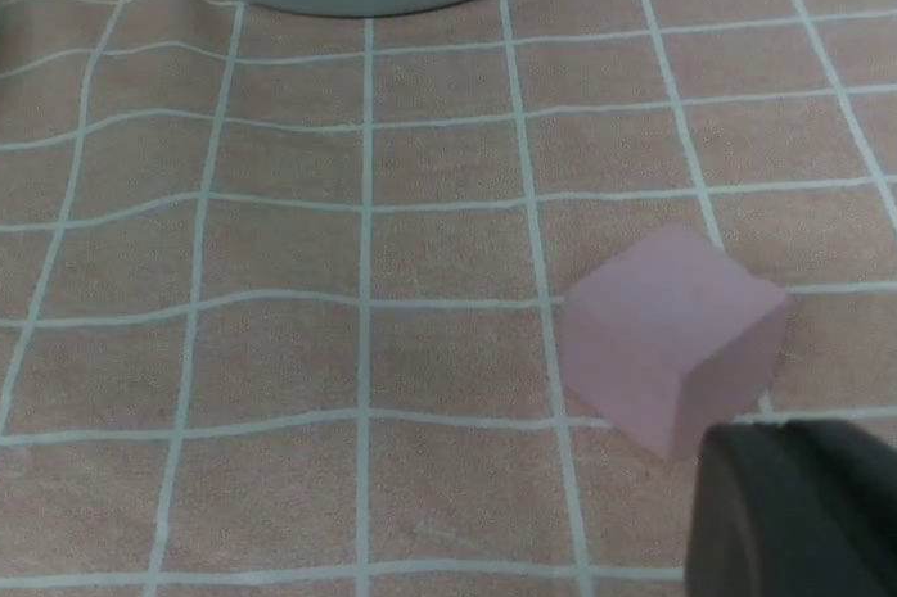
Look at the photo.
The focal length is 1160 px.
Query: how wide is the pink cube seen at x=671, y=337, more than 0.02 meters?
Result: yep
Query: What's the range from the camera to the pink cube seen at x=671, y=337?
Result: Estimated at 0.250 meters.
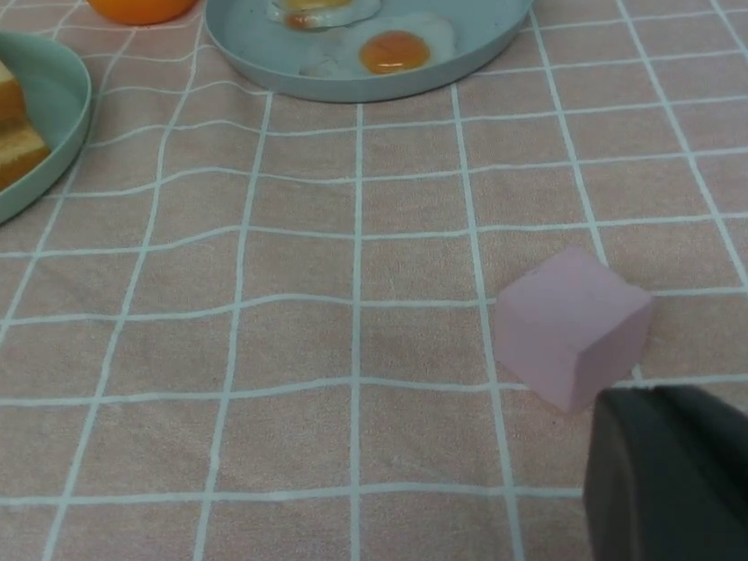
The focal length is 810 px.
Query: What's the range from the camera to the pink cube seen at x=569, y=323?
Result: Estimated at 0.251 meters.
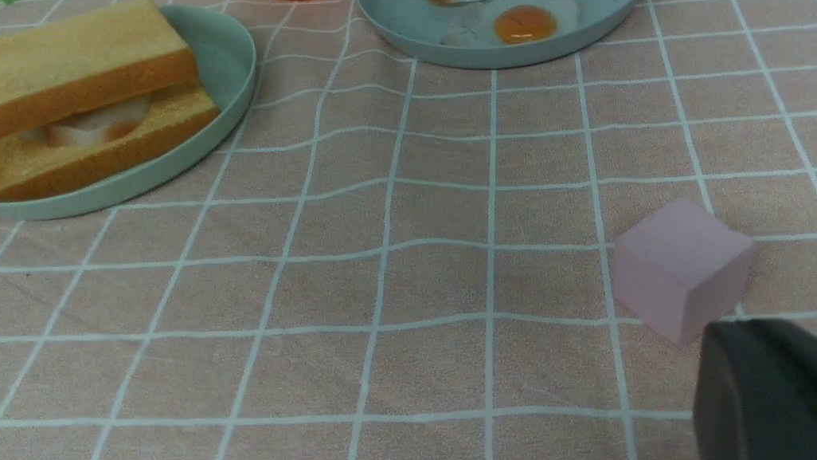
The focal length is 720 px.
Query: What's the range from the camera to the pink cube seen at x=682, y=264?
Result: Estimated at 0.251 meters.
